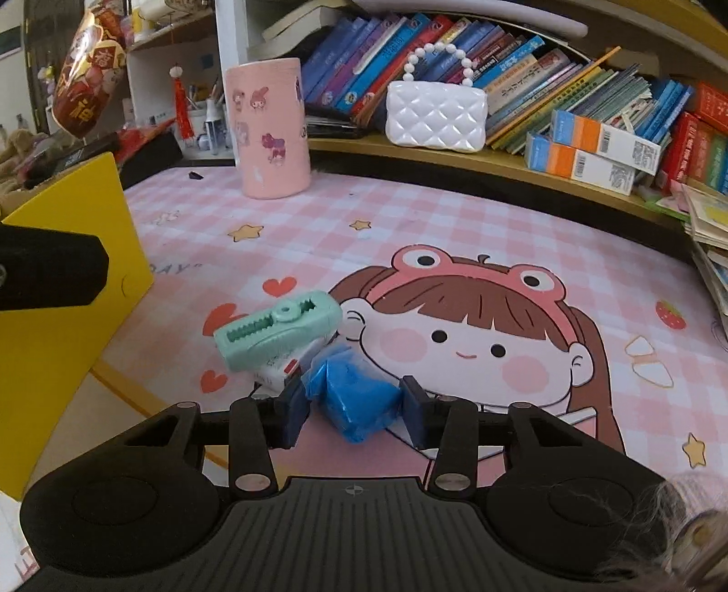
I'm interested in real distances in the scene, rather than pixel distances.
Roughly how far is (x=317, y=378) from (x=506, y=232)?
0.25 m

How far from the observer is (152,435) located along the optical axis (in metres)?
0.07

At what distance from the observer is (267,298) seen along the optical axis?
0.23 meters

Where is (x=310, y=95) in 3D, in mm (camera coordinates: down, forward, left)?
(-323, 455, 67)

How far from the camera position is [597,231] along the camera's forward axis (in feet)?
1.00

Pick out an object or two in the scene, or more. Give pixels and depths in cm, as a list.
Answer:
- green case [277, 334]: 15.9 cm
- mat [455, 218]: 31.4 cm
- blue packet [352, 394]: 12.9 cm

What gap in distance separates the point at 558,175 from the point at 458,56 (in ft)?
0.61

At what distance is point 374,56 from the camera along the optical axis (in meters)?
0.38

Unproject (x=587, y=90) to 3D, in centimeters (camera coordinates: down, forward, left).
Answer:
(-26.4, 28.3, -29.0)

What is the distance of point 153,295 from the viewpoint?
0.776ft

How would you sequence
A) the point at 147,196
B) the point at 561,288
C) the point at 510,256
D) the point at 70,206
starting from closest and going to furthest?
the point at 70,206 < the point at 561,288 < the point at 510,256 < the point at 147,196

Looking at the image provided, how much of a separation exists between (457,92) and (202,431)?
406 millimetres

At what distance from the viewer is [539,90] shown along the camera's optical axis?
31.4 cm

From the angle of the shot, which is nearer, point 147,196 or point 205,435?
point 205,435

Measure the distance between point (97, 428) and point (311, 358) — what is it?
0.13 metres

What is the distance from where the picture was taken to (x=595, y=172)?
30.1 cm

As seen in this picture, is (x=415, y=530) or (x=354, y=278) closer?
(x=415, y=530)

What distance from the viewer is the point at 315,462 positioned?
5.41 inches
